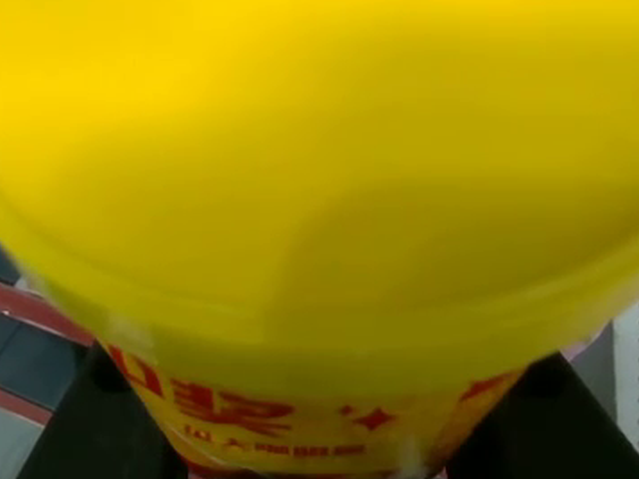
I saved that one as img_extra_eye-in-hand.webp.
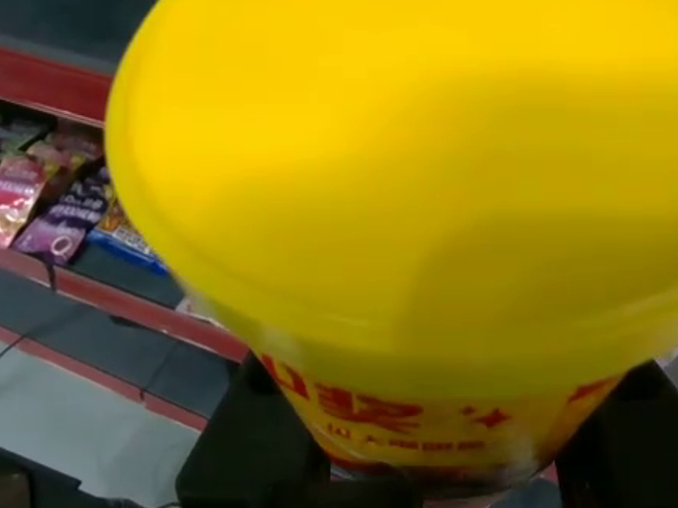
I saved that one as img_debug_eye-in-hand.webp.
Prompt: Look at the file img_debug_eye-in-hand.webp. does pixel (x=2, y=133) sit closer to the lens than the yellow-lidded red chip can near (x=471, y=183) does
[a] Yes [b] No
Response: [b] No

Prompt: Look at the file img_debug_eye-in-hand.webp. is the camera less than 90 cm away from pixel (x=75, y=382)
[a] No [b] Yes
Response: [a] No

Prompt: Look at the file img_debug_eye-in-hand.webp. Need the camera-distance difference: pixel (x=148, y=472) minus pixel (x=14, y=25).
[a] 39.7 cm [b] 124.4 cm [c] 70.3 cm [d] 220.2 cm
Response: [c] 70.3 cm

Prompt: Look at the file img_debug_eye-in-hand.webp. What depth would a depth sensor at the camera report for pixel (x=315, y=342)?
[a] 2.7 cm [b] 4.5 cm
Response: [b] 4.5 cm

